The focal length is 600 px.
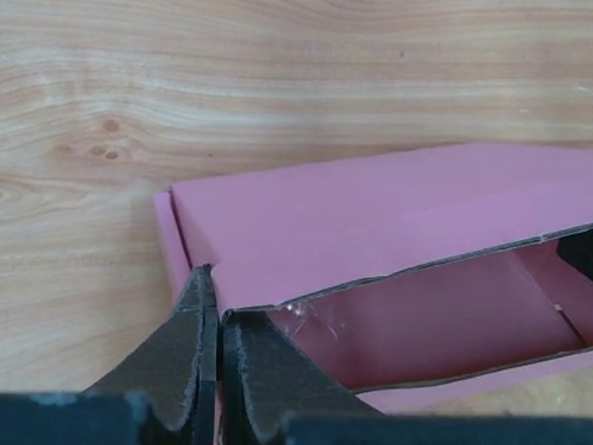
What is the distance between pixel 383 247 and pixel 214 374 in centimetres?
5.3

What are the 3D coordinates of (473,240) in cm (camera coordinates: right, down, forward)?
(3.6, 0.4, 12.9)

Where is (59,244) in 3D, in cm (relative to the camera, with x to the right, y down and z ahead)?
(-8.1, 0.8, 19.7)

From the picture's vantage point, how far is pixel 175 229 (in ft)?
0.66

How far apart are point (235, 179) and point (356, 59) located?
7.6 cm

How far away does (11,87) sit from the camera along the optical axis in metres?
0.20

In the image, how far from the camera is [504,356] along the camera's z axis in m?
0.23

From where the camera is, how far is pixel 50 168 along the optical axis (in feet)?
0.67

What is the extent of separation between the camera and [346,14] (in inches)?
9.92

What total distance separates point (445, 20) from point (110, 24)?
141 mm

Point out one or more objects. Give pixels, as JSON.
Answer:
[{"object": "half-open paper box", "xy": [403, 207]}]

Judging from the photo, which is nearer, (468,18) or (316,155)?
(316,155)

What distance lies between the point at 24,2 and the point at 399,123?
6.00 inches

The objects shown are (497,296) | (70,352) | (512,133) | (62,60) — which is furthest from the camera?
(512,133)

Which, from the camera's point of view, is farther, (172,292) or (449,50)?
(449,50)

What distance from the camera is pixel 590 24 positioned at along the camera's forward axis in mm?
287

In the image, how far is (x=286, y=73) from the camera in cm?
23.8

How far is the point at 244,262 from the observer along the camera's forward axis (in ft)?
0.42
